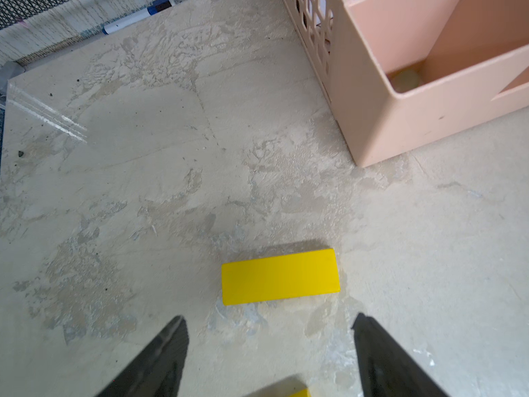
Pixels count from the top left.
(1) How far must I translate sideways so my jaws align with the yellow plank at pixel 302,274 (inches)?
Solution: 0.7 inches right.
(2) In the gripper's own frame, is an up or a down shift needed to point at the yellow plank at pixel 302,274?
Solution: Down.
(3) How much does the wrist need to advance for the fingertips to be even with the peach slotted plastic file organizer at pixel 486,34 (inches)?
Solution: About 4.1 inches.
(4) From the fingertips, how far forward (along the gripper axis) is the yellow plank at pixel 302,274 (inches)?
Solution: About 2.7 inches.
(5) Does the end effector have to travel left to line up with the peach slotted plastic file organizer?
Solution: No.
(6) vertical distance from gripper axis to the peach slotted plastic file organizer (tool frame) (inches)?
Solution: 4.3 inches up.
